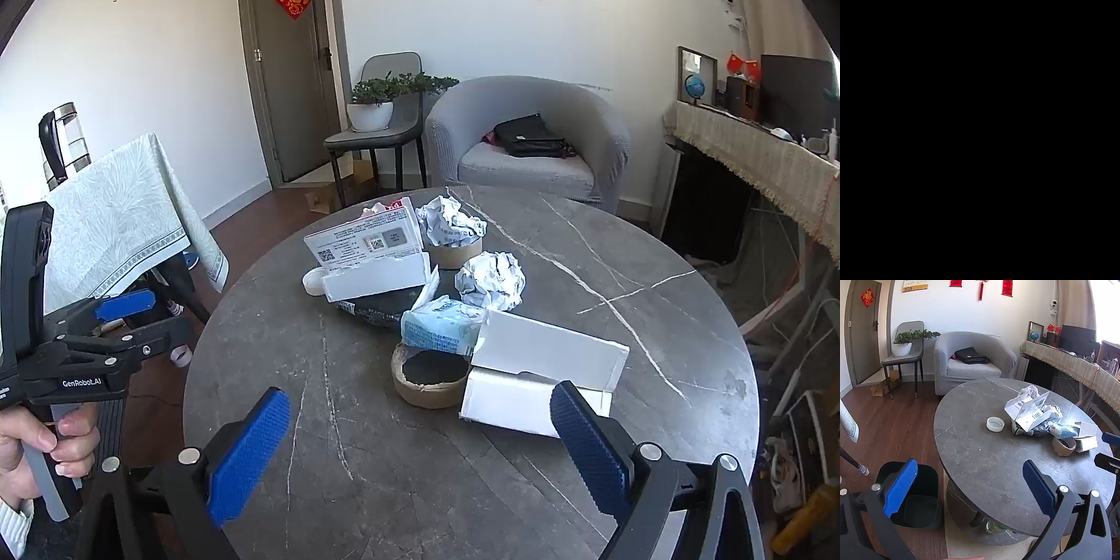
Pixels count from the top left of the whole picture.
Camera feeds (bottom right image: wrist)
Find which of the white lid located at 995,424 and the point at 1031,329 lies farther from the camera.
the point at 1031,329
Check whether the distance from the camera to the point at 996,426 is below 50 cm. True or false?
true
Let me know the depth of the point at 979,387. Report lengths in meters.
0.365 m
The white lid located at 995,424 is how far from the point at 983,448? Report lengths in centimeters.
6.2 cm
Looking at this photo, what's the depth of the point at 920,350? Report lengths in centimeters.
122.6 cm
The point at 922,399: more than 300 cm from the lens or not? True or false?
false
